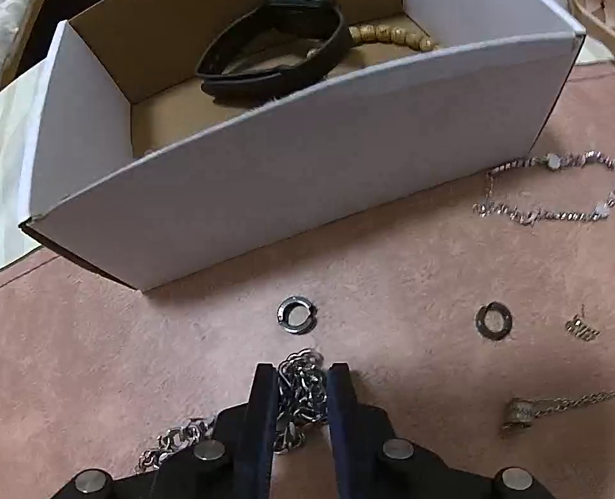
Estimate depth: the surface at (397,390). About 0.124 meters.
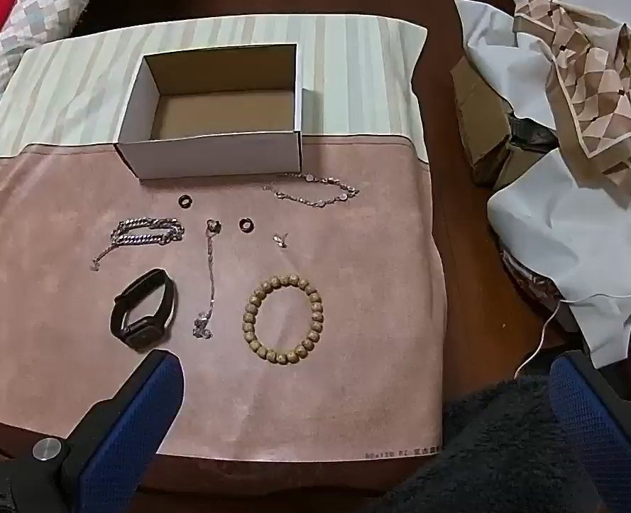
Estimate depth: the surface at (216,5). About 1.172 meters.
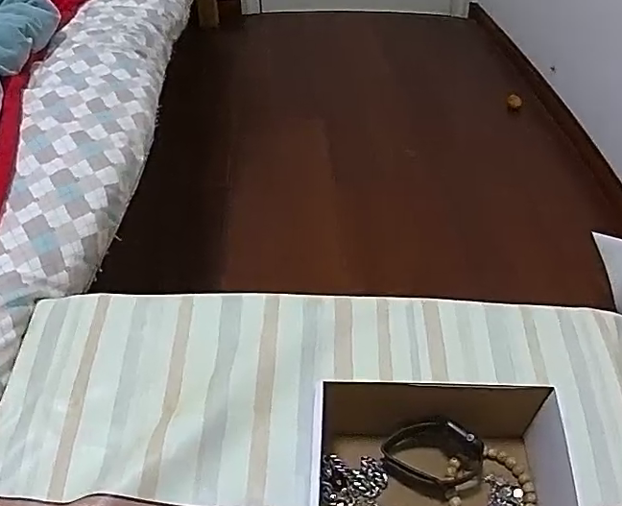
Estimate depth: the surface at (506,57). About 2.031 meters.
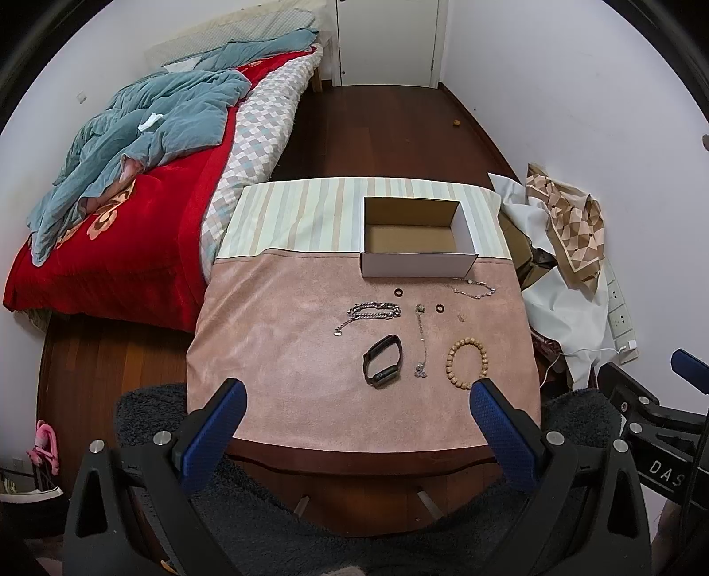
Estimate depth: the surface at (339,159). About 1.281 meters.
